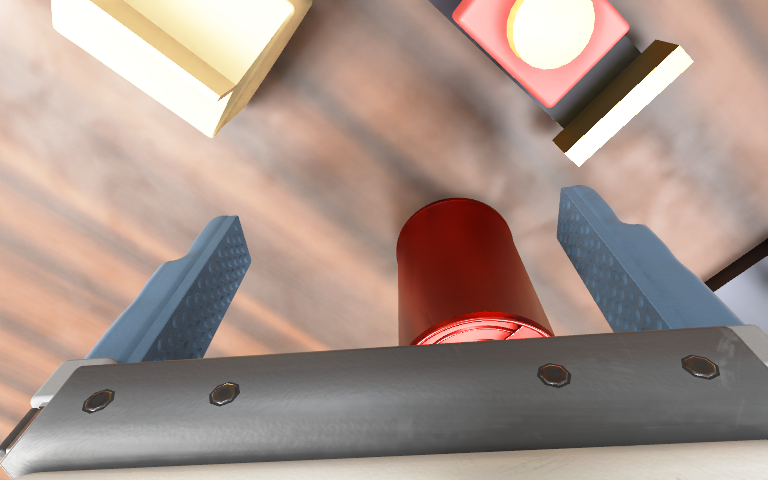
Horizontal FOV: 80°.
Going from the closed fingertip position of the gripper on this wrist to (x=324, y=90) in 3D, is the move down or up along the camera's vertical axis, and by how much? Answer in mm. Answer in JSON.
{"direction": "up", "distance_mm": 56}

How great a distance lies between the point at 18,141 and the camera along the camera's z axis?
20.1 cm

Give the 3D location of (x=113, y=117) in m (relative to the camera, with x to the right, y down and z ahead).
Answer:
(-0.114, -0.052, 0.194)

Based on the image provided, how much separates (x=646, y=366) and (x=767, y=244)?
0.203 meters

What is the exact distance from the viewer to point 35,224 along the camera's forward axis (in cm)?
22.1

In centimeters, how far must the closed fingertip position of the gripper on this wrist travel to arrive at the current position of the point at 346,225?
5.8

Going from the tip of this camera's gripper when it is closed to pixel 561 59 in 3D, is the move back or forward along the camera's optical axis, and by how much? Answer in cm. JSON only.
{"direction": "back", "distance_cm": 2.2}

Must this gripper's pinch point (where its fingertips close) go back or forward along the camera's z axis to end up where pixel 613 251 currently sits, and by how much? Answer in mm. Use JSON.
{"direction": "back", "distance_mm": 46}

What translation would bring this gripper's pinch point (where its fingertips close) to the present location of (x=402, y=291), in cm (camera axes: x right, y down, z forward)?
(0.2, 2.5, 1.5)

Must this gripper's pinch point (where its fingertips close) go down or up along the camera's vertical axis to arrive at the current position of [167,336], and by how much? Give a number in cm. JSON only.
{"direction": "down", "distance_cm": 2.8}

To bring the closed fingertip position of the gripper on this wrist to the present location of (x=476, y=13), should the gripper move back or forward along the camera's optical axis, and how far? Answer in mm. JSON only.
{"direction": "back", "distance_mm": 19}

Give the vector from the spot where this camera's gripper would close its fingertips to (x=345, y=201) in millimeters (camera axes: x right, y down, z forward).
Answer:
(-23, -13, 48)

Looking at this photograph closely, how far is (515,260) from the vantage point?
0.176 m

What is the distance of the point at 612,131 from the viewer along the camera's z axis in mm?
166

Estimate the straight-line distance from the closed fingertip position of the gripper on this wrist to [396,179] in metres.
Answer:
0.047

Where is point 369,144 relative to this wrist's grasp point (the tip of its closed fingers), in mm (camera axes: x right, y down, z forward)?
(-11, -36, 34)

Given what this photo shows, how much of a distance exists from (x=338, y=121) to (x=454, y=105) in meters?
0.048

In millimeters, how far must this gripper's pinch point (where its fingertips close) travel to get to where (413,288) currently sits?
24

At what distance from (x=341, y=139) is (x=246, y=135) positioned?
41 mm

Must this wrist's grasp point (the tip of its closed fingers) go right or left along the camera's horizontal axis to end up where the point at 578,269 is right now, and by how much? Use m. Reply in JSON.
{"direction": "right", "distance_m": 0.055}
